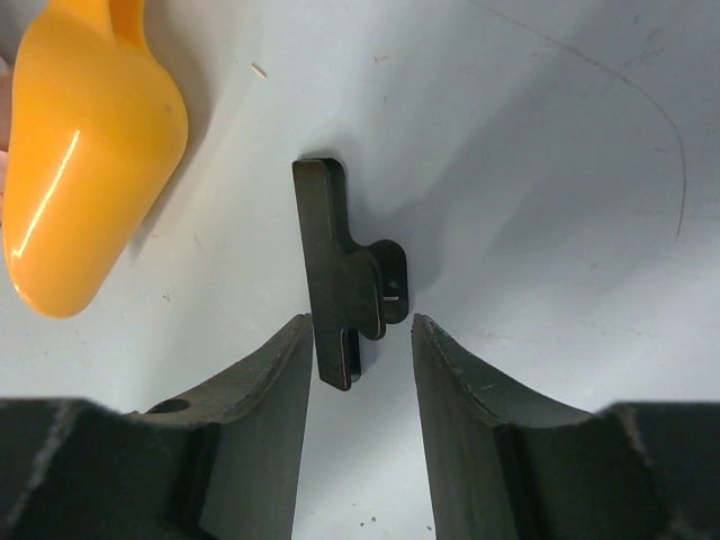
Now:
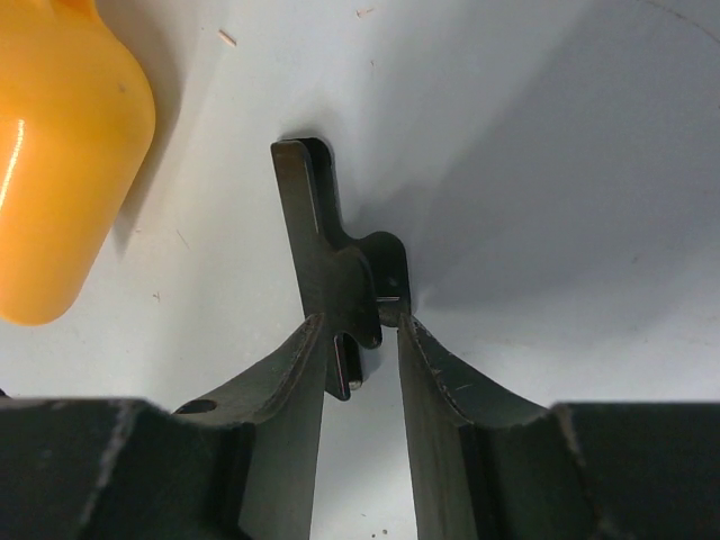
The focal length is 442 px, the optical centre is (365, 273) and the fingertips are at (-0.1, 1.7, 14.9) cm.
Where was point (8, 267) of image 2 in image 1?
[46, 261]
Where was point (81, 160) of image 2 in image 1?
[125, 168]
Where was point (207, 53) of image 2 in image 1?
[239, 82]
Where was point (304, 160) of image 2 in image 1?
[324, 176]
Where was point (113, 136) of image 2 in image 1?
[155, 150]
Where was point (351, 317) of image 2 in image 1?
[361, 314]
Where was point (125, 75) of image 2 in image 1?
[170, 98]
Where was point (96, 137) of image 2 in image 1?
[141, 150]
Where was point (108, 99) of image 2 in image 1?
[155, 117]
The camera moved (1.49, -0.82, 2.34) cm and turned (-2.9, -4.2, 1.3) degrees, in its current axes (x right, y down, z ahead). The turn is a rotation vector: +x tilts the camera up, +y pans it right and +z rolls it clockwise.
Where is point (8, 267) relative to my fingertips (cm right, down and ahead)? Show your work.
In image 1: (46, 261)
Lens distortion: small
Corrected for the turn = (46, 261) rotated by (2.9, 4.2, -1.3) degrees = (92, 246)
Parallax in x = 92 - 8 = 84 px
Pixels from centre = 92 - 365 = -273 px
Depth = (focal length × move right - pixels from centre × move ahead) / parallax = (442 × 1.49 - (-273) × 2.34) / 84 = (658.58 - (-638.82)) / 84 = 1297.4 / 84 = 15.4 cm
Right of the camera ≈ -12.6 cm
Down from the camera ≈ -0.2 cm
Offset = (right, down, depth) - fingertips = (-12.6, -0.2, 15.4) - (-0.1, 1.7, 14.9) = (-12.5, -1.9, 0.5) cm
Between the fingers? no
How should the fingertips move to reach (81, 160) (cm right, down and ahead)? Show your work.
In image 1: (125, 168)
Lens distortion: small
Corrected for the turn = (125, 168) rotated by (2.9, 4.2, -1.3) degrees = (160, 153)
Parallax in x = 160 - 81 = 79 px
Pixels from centre = 160 - 365 = -205 px
Depth = (focal length × move right - pixels from centre × move ahead) / parallax = (442 × 1.49 - (-205) × 2.34) / 79 = (658.58 - (-479.7)) / 79 = 1138.28 / 79 = 14.4 cm
Right of the camera = (x - centre x) × depth / focal length = (81 - 365) × 14.4 / 442 = -9.3 cm
Down from the camera = (y - centre y) × depth / focal length = (160 - 273) × 14.4 / 442 = -3.7 cm
Offset = (right, down, depth) - fingertips = (-9.3, -3.7, 14.4) - (-0.1, 1.7, 14.9) = (-9.2, -5.4, -0.5) cm
Between the fingers? no
